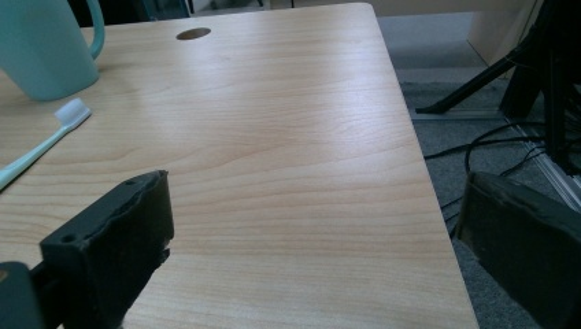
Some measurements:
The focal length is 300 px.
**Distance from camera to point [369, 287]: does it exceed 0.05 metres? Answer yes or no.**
Yes.

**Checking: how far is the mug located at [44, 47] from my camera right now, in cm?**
About 27.3 centimetres.

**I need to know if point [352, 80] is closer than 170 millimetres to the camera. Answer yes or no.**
No.

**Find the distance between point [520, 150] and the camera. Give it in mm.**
About 1092 millimetres.

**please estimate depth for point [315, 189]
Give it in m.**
About 0.169 metres.

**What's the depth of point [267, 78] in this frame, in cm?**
About 28.3 centimetres.

